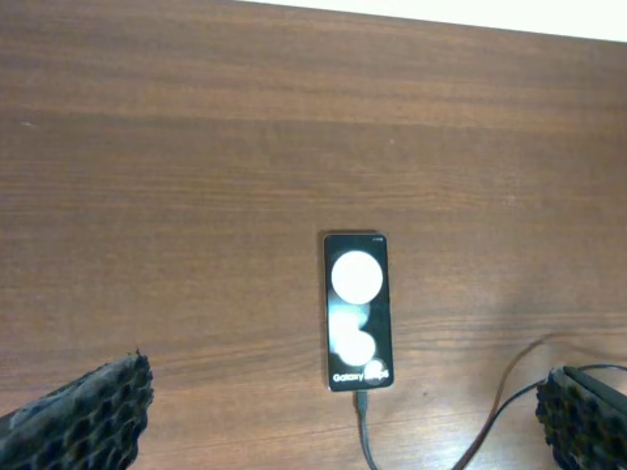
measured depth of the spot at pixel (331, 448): 0.429 m
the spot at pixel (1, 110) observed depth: 0.447 m
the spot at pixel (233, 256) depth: 0.452 m
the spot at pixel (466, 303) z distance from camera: 0.479 m
